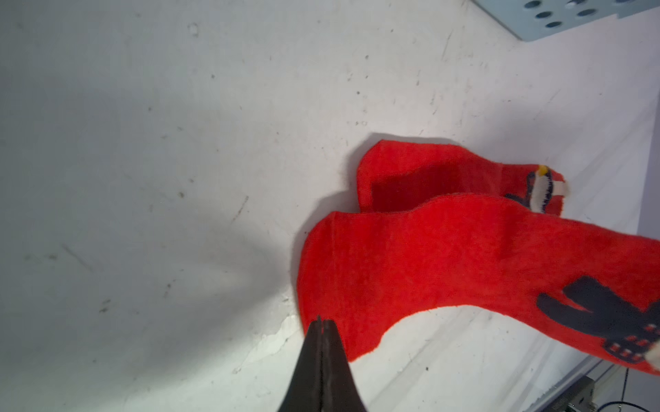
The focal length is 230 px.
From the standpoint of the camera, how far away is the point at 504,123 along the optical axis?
0.589 ft

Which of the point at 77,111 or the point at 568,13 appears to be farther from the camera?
the point at 568,13

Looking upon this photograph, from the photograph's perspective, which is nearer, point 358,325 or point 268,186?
point 268,186

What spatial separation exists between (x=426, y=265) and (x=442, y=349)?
0.277 feet

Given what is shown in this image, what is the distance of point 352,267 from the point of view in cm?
12.2

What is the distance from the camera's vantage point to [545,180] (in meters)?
0.185

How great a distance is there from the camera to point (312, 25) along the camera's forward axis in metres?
0.106

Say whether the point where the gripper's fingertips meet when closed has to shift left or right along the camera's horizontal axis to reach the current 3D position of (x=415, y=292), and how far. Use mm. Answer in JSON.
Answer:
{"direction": "right", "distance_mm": 56}

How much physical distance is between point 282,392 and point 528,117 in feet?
0.858

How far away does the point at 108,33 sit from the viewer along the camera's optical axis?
0.251 ft

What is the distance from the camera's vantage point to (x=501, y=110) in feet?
0.576

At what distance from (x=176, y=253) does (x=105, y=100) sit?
5.5 cm

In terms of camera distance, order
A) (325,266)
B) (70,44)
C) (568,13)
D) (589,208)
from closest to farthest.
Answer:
1. (70,44)
2. (325,266)
3. (568,13)
4. (589,208)

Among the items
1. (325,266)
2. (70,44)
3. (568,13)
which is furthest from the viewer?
(568,13)

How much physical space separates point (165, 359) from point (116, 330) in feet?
0.070

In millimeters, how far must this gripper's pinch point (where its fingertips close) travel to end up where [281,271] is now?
34

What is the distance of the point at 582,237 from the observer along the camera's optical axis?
5.04 inches

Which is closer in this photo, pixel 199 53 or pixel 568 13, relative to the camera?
pixel 199 53

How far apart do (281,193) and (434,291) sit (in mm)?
116

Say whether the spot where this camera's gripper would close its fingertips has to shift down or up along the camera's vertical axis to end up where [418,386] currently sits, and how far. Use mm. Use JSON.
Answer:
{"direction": "down", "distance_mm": 75}

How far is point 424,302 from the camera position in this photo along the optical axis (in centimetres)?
14.9

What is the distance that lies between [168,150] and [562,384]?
1.593 ft

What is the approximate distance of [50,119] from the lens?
0.239ft

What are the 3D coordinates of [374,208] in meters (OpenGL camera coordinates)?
(0.027, -0.003, -0.127)

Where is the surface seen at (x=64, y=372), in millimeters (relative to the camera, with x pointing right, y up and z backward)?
(-92, -56, -81)

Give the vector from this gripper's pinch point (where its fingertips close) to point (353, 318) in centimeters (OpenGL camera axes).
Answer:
(1.5, -0.8, -3.0)

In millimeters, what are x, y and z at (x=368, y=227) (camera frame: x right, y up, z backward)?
(23, -12, -122)
